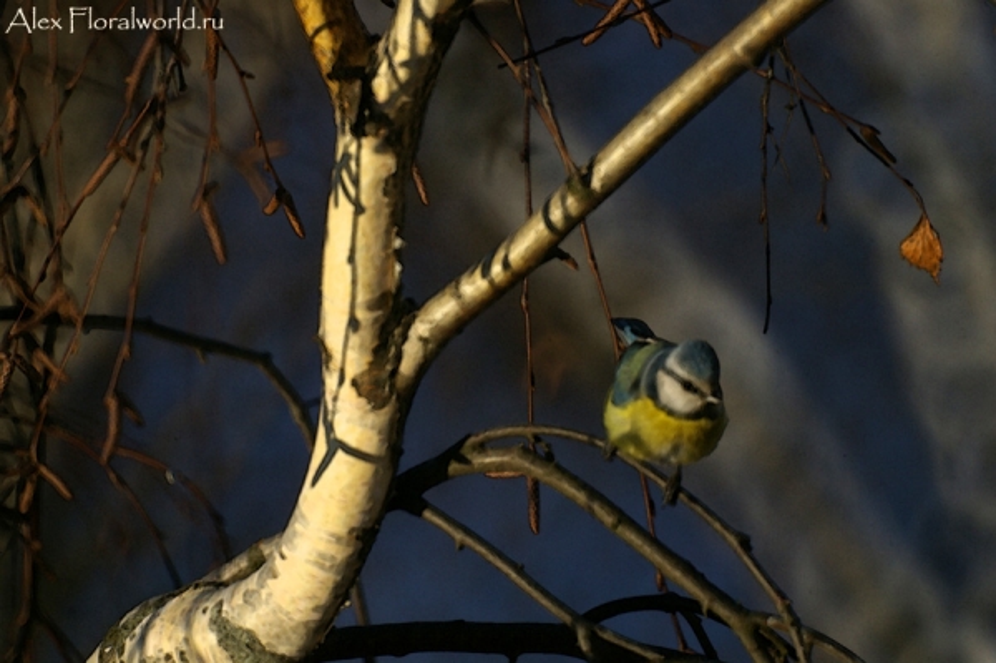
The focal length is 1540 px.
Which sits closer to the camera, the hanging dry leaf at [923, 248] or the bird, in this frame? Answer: hanging dry leaf
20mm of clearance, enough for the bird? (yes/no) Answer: no
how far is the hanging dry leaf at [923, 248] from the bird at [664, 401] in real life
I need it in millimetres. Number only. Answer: 156
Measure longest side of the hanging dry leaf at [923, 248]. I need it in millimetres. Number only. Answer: 28
